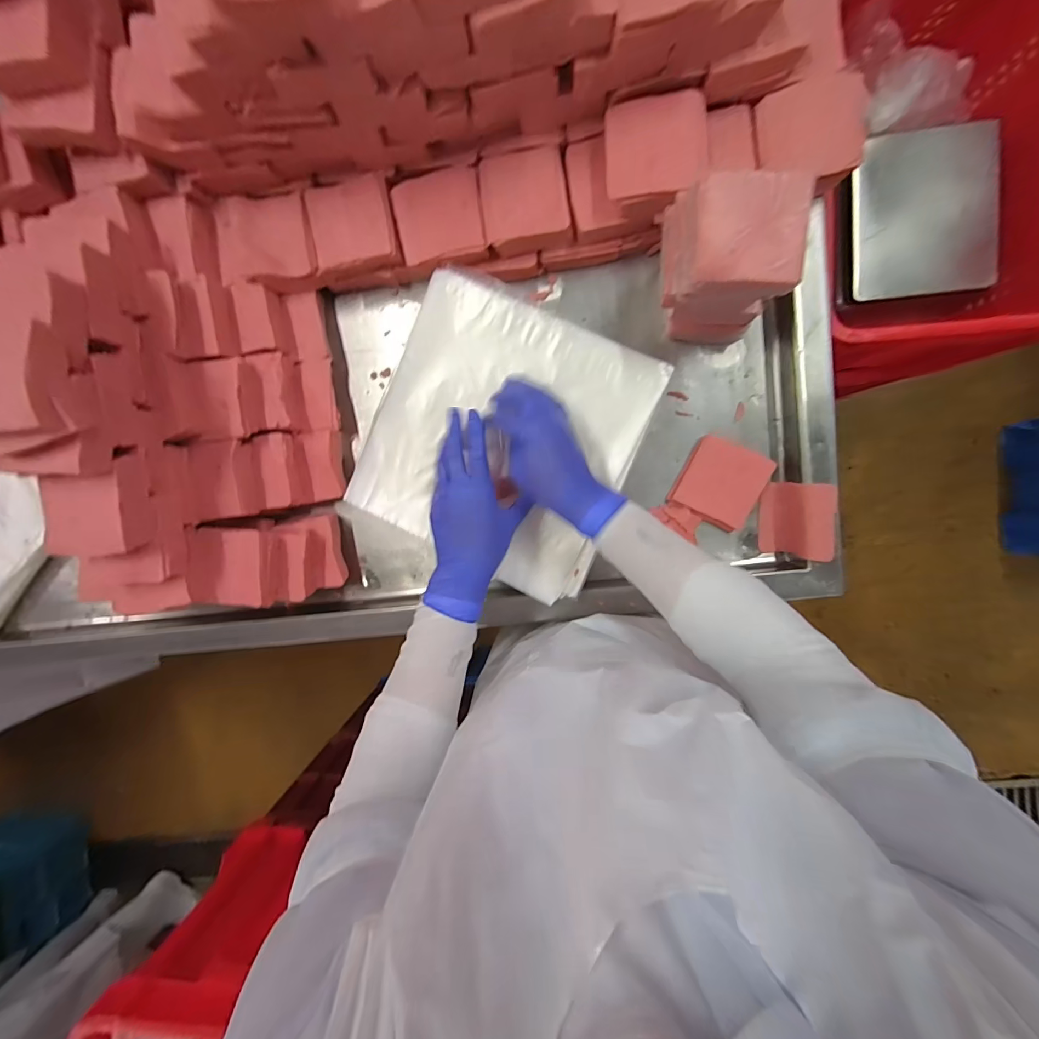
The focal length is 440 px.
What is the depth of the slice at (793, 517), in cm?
51.5
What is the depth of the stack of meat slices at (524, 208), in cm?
49.2
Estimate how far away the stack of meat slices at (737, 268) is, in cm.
43.4
